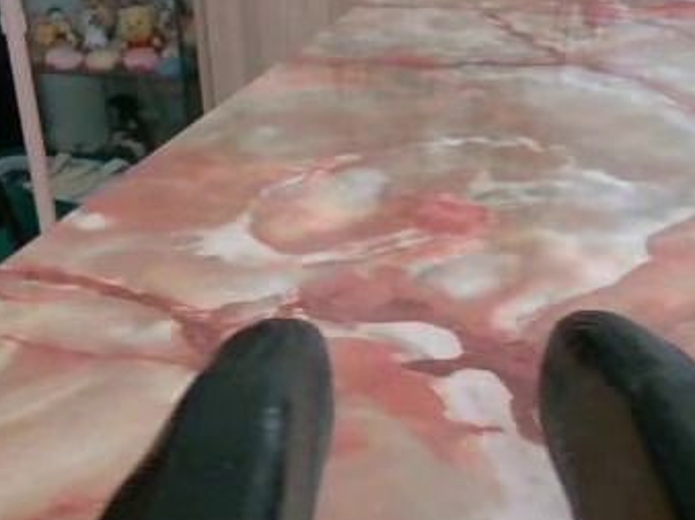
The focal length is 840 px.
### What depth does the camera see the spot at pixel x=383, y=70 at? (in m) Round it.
About 0.58 m.

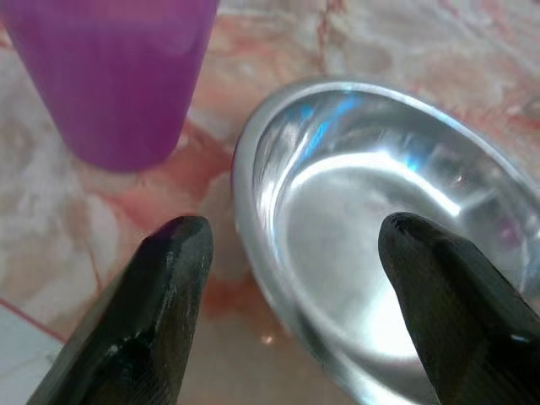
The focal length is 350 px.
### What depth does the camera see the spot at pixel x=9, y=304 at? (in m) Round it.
About 0.12 m.

